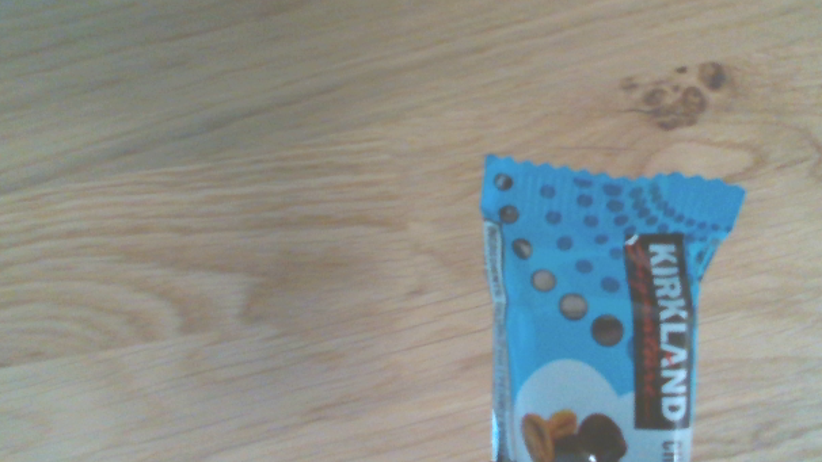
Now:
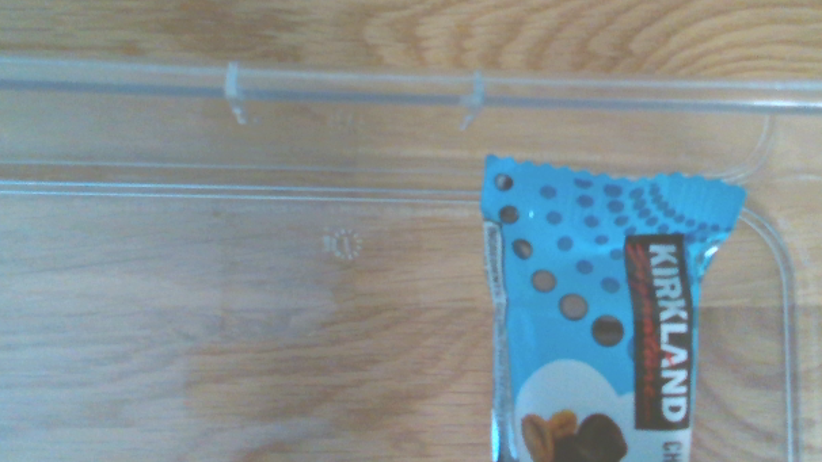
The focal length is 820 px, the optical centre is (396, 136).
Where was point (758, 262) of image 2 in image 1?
out of view
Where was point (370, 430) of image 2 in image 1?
out of view
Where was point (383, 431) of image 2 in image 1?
out of view
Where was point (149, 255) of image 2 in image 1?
out of view
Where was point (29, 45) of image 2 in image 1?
out of view
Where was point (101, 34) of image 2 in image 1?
out of view
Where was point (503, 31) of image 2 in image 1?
out of view
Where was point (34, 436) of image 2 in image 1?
out of view
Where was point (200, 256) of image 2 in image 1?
out of view
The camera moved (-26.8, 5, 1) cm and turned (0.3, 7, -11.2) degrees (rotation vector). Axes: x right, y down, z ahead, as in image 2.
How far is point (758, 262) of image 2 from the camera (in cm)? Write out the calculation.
In image 1: out of view, so can't triangulate
Estimated depth ≈ 21.1 cm
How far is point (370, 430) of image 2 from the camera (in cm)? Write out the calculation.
In image 1: out of view, so can't triangulate
Estimated depth ≈ 19.7 cm
